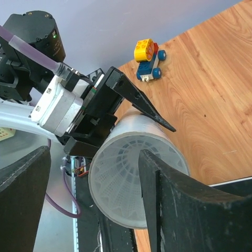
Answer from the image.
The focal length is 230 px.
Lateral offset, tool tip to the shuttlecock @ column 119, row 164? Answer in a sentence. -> My estimate is 1.8 centimeters to the right.
